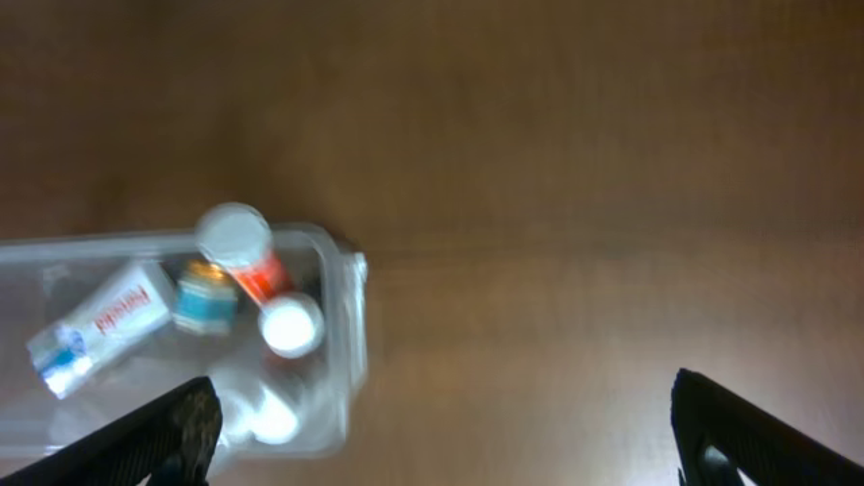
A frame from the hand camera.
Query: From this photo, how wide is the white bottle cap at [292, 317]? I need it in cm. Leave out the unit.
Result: 3.3
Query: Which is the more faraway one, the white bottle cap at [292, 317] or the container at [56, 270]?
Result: container
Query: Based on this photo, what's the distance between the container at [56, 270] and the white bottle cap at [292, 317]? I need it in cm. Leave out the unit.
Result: 29.3
